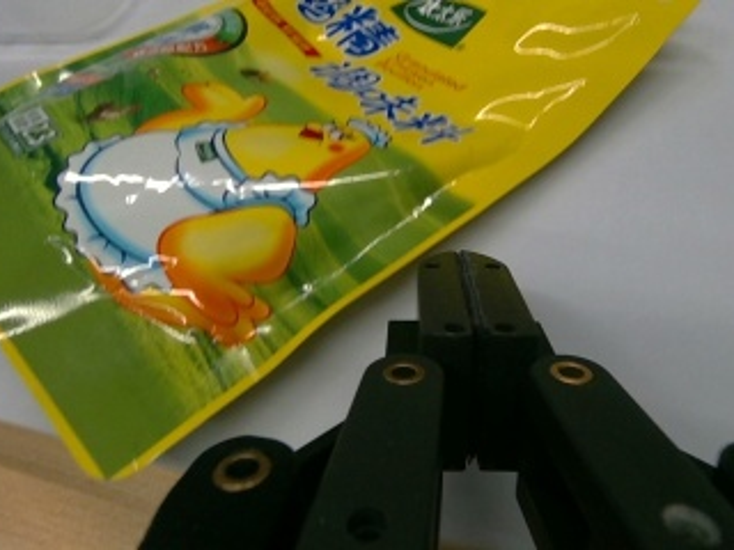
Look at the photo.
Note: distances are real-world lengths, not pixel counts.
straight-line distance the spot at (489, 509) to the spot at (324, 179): 4.2 inches
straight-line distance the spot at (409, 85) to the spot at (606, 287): 4.1 inches
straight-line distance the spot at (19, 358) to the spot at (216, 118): 3.8 inches
